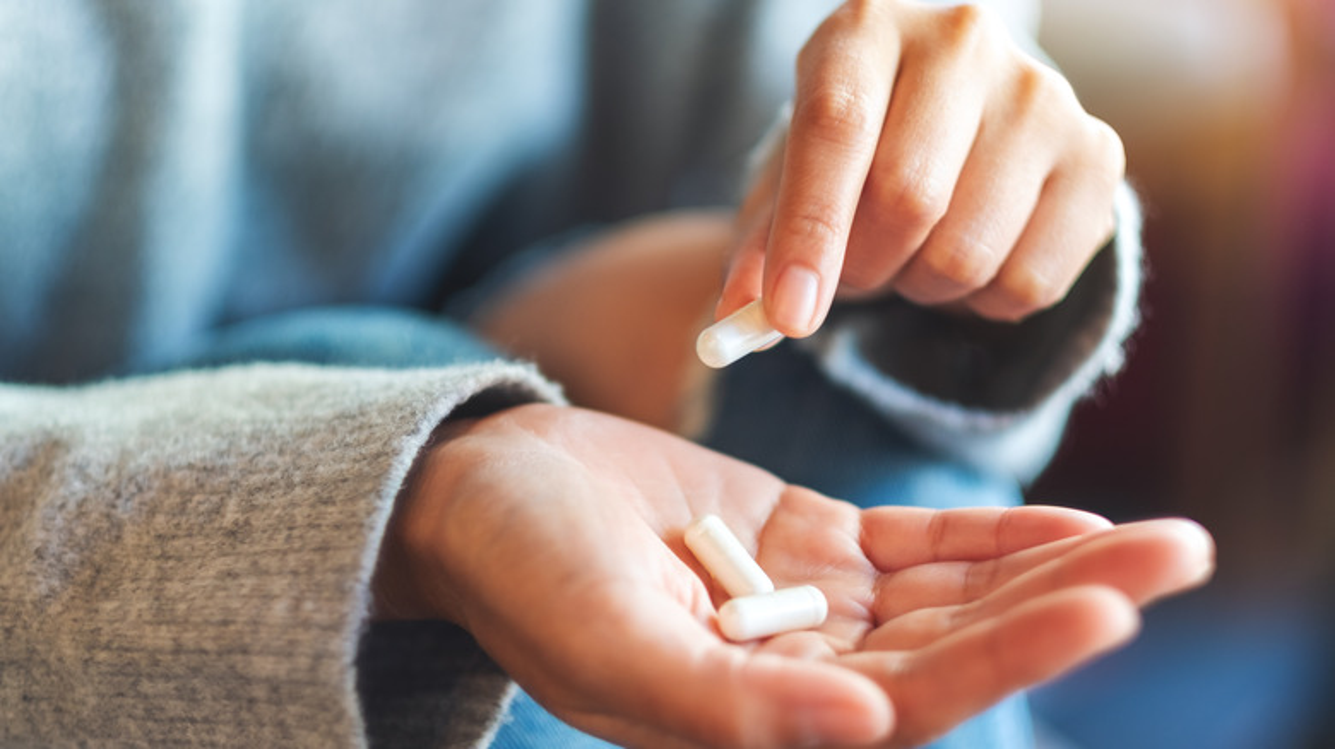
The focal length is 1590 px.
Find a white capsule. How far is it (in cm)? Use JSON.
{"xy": [772, 613], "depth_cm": 29.1}
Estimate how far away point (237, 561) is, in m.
0.304
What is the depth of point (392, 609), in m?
0.328
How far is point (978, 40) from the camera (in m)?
0.350
